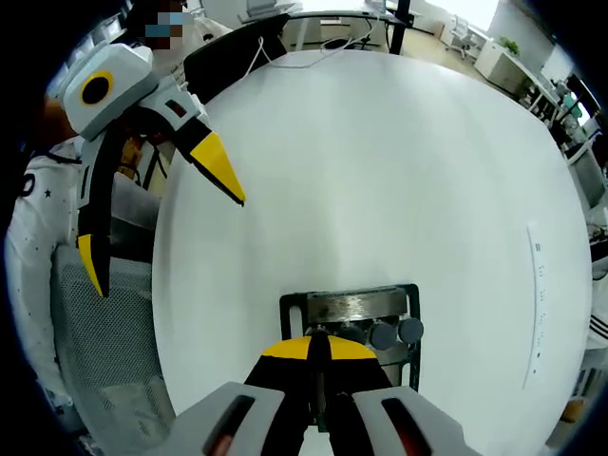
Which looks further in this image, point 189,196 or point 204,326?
point 189,196

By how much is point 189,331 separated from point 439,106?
521 mm

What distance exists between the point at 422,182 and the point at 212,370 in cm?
34.0

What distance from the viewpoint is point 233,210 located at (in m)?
0.22

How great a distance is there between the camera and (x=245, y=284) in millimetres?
201

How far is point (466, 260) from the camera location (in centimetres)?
19.3

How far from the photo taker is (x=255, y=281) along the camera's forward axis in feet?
0.66

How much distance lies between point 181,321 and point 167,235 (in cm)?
11.5

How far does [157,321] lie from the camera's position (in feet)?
0.64

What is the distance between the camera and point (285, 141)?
0.24 m

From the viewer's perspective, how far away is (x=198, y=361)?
7.16 inches

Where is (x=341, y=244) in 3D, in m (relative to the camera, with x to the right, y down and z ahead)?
(0.029, 0.003, 0.206)

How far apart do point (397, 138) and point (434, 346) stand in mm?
268

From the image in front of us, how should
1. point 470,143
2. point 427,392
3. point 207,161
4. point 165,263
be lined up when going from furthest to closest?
1. point 470,143
2. point 165,263
3. point 427,392
4. point 207,161

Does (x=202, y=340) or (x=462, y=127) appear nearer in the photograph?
(x=202, y=340)

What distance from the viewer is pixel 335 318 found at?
0.480 feet

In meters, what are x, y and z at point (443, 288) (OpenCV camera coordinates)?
(0.146, 0.052, 0.188)

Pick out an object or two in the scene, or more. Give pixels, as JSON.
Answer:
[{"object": "mesh chair", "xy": [105, 361]}]
